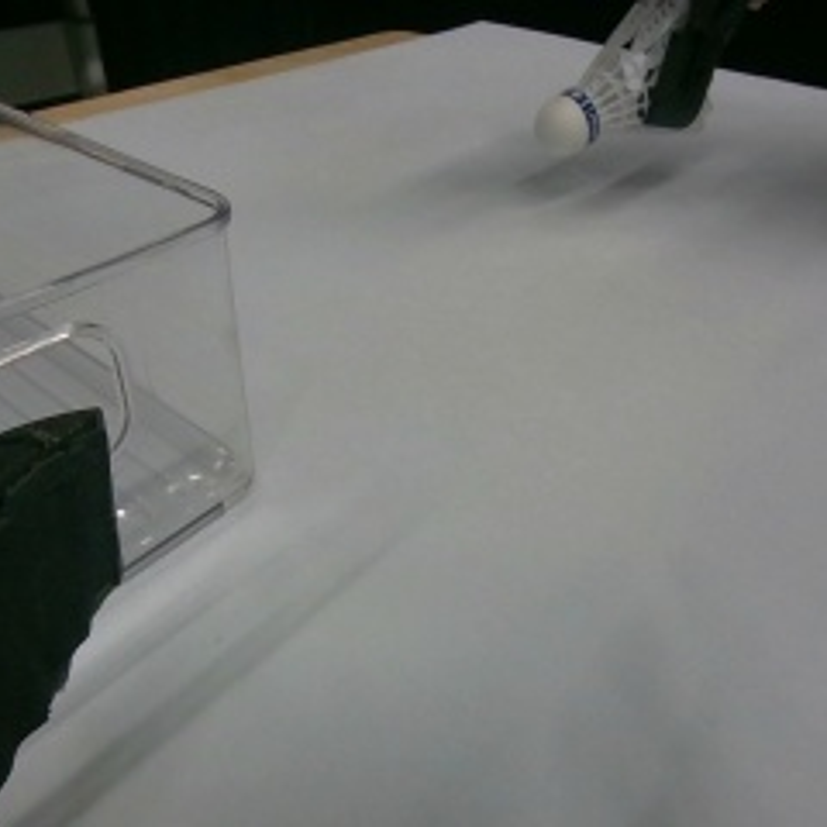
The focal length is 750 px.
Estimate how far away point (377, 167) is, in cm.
38.8
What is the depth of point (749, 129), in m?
0.46
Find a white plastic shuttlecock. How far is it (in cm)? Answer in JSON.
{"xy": [597, 108], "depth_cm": 33.2}
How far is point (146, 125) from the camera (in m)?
0.42
